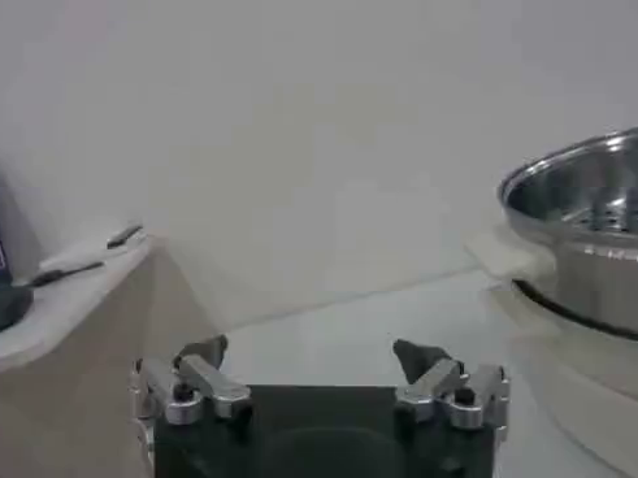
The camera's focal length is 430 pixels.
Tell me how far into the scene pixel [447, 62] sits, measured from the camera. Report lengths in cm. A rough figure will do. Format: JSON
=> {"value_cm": 65}
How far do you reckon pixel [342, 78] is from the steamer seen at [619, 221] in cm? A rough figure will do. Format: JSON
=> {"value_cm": 41}
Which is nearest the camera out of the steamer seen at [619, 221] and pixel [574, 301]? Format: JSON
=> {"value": "pixel [574, 301]"}
